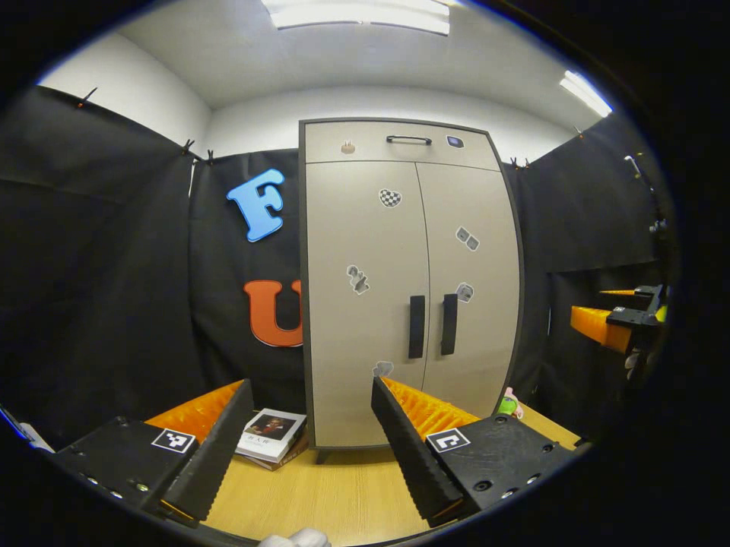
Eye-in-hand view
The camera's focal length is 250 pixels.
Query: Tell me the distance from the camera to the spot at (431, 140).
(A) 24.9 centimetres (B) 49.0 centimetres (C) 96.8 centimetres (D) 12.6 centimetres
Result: B
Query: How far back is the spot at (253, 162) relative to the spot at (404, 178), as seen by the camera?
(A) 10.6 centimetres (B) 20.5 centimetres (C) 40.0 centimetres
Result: C
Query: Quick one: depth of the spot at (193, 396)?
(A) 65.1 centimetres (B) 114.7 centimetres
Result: A
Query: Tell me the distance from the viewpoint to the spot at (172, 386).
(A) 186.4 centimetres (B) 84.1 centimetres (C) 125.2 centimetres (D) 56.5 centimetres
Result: D
